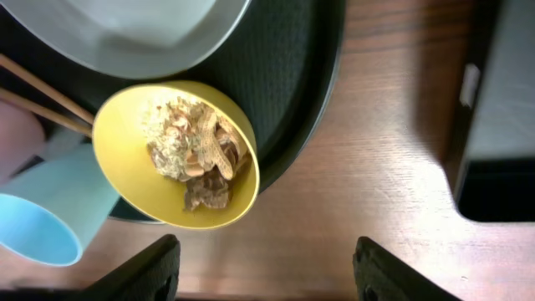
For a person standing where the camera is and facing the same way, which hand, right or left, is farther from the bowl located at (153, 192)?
right
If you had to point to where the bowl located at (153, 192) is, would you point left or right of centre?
left
